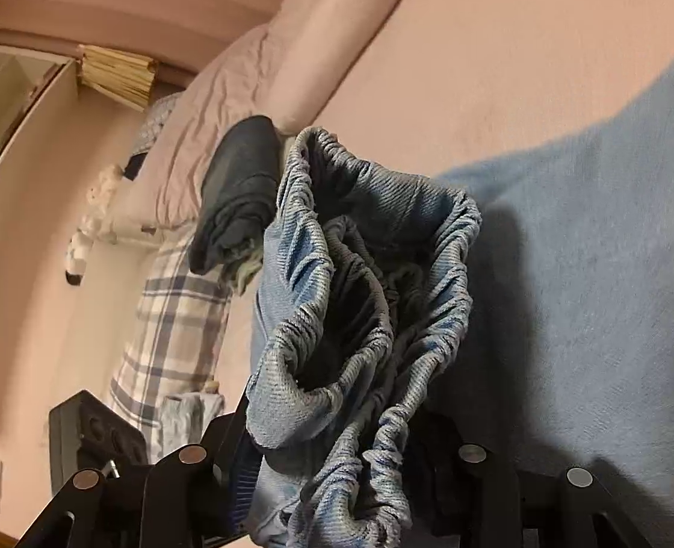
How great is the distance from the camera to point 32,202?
117.8 cm

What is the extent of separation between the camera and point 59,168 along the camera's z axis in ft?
4.134

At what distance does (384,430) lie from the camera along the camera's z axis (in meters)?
0.083

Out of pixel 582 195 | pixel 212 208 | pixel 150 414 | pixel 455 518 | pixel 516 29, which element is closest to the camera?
pixel 455 518

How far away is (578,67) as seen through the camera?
110mm

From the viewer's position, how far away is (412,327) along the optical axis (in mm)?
107

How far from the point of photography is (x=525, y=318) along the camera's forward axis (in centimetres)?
10.4

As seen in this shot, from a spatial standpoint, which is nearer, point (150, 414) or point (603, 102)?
point (603, 102)

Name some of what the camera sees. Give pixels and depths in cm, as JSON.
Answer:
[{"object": "bunched elastic waistband", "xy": [369, 297], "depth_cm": 10.1}]

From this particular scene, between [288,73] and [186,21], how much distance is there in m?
1.077

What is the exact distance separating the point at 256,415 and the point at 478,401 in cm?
7.6

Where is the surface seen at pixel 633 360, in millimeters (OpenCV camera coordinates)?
(71, 19, 65)

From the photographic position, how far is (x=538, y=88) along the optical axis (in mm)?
132

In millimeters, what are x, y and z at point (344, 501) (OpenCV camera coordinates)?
(2, 51, 73)

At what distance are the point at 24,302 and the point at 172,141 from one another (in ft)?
3.037

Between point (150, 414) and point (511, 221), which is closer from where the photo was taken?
point (511, 221)

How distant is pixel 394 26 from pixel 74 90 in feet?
5.796

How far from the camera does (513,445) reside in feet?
0.304
